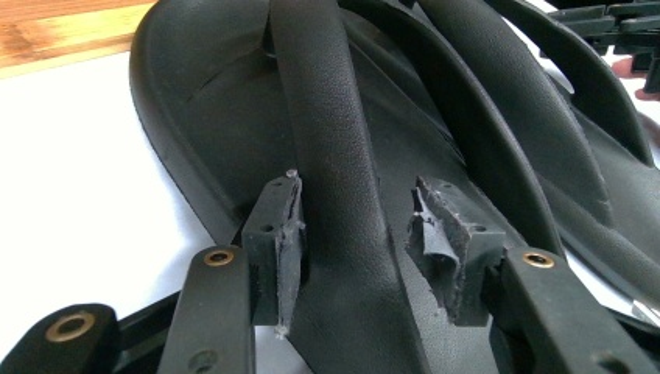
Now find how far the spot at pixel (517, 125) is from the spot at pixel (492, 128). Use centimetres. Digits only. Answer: 2.5
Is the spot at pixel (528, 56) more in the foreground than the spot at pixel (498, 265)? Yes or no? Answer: No
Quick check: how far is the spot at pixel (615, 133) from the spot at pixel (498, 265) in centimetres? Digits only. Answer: 20.6
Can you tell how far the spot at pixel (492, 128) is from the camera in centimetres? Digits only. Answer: 15.6
